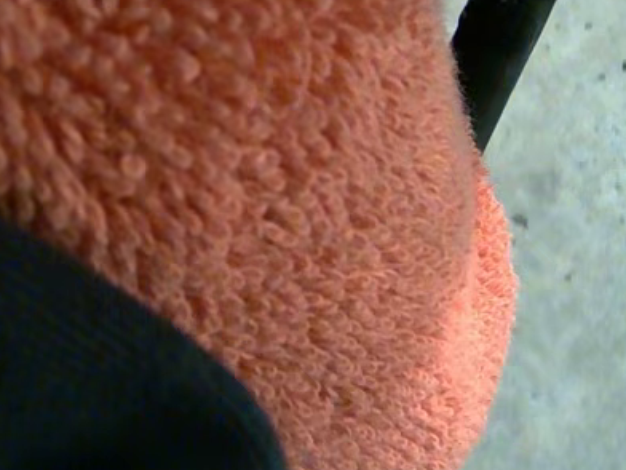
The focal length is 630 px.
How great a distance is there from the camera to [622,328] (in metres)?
0.49

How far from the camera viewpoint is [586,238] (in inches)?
19.48

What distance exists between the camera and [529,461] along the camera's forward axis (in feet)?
1.61

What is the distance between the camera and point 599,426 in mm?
493

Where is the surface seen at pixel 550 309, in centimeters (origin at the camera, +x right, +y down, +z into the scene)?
(17.4, 5.4, 49.3)

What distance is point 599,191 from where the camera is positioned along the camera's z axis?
496 mm

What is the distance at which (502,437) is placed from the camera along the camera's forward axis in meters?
0.49

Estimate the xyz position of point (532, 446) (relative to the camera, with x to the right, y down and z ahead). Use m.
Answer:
(0.158, 0.153, 0.492)

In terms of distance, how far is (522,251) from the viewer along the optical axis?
0.49m

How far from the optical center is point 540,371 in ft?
1.62

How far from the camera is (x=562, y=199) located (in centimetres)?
49.5

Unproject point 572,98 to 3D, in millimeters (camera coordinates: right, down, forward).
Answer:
(197, -105, 496)
